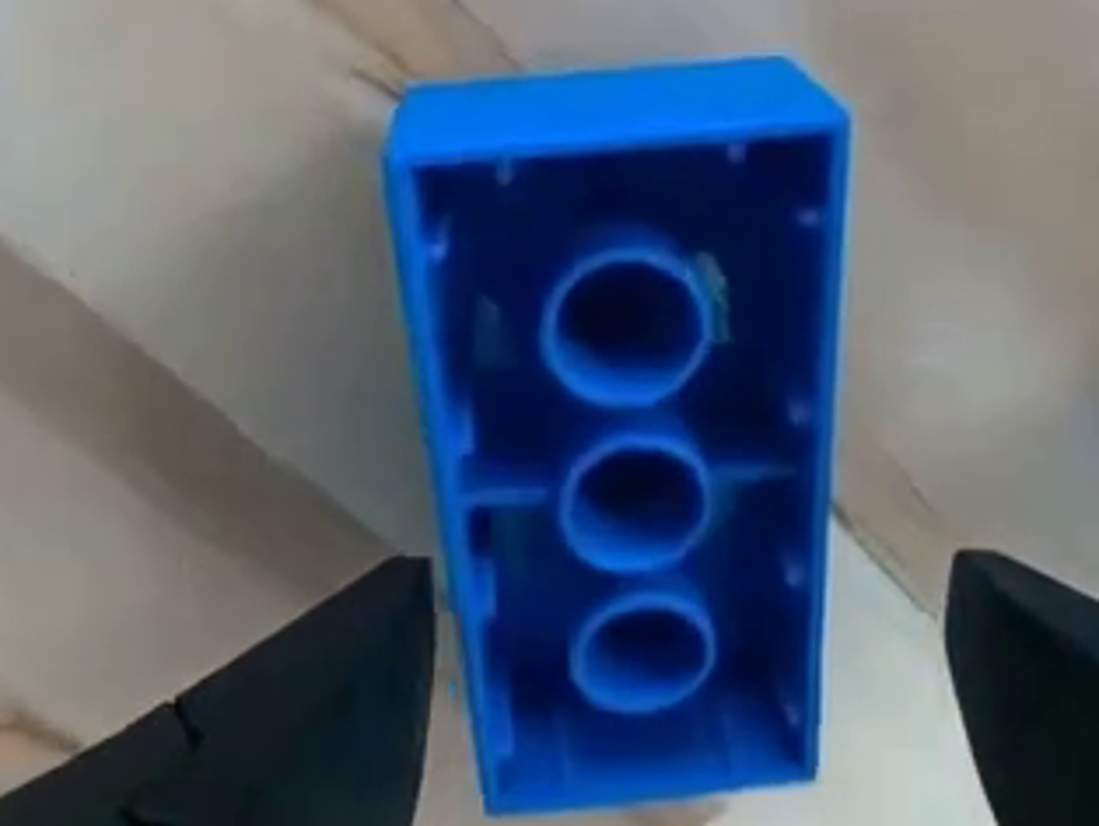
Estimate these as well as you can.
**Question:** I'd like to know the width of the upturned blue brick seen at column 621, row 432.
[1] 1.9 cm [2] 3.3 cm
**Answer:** [2]

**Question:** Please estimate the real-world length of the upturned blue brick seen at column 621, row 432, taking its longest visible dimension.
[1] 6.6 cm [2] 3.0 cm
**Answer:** [1]

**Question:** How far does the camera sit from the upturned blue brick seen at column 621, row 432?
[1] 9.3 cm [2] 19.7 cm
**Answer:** [1]

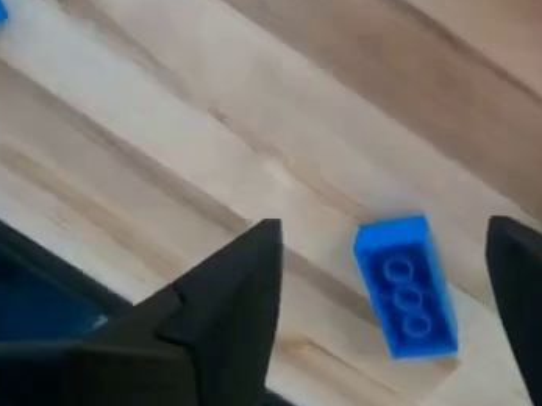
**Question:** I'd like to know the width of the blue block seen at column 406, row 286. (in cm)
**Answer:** 3.5 cm

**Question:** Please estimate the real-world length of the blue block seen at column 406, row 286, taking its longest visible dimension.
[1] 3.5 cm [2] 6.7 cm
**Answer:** [2]

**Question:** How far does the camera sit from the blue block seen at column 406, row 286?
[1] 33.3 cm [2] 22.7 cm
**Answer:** [2]

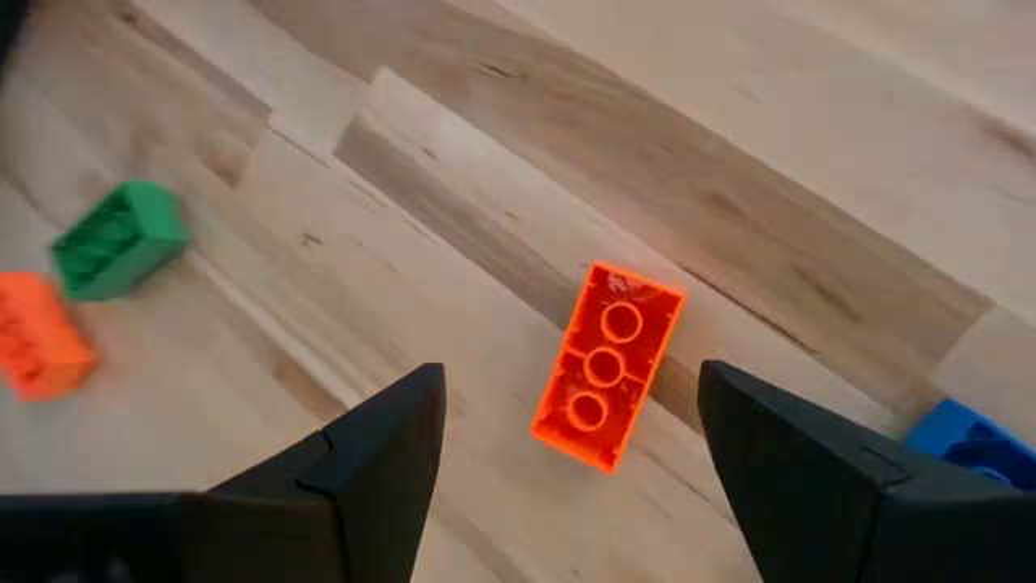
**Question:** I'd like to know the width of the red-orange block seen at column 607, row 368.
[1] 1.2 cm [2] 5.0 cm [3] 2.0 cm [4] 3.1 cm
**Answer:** [4]

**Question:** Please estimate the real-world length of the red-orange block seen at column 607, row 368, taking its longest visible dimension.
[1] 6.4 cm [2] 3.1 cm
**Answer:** [1]

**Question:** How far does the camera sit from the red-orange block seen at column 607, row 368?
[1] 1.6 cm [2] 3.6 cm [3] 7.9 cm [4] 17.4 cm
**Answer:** [4]

